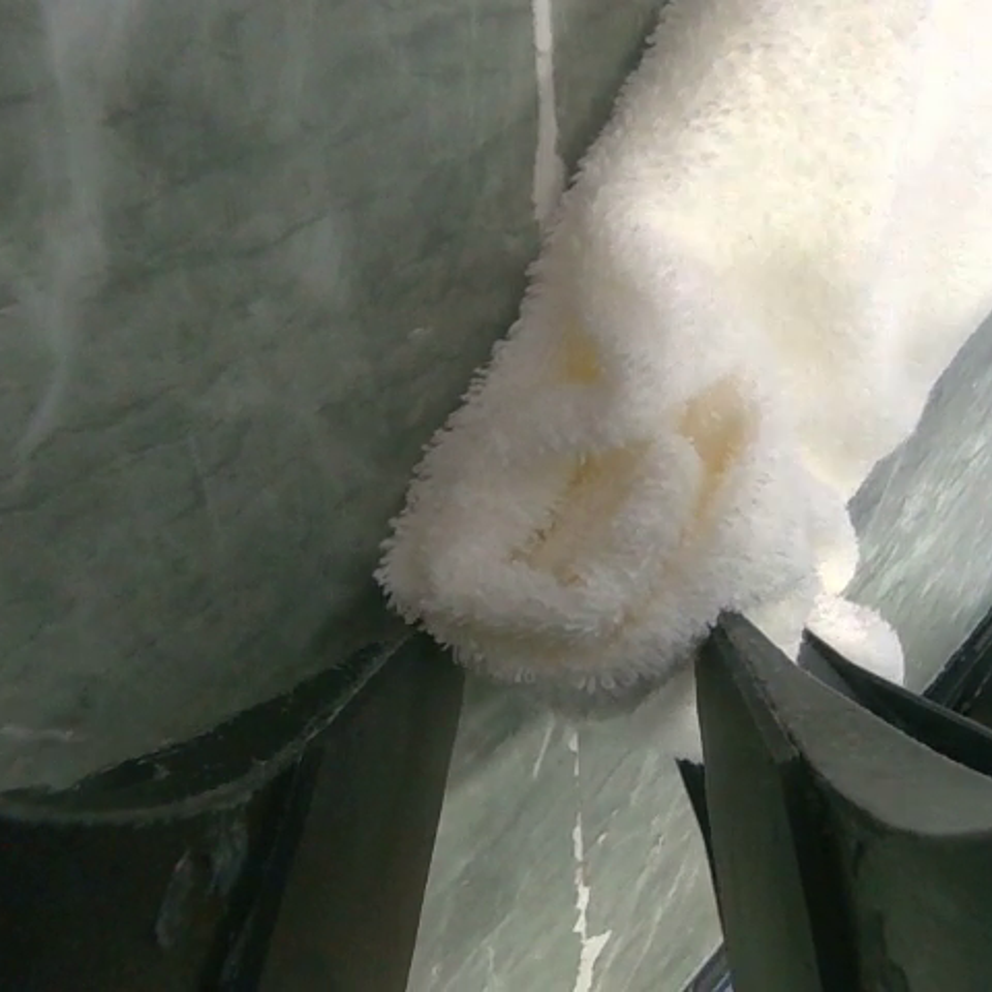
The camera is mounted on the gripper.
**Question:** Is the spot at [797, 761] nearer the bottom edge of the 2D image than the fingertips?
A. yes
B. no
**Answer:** A

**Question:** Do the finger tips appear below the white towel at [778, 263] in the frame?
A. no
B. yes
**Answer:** B

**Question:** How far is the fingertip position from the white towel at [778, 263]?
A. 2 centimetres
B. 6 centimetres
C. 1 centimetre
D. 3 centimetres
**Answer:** B

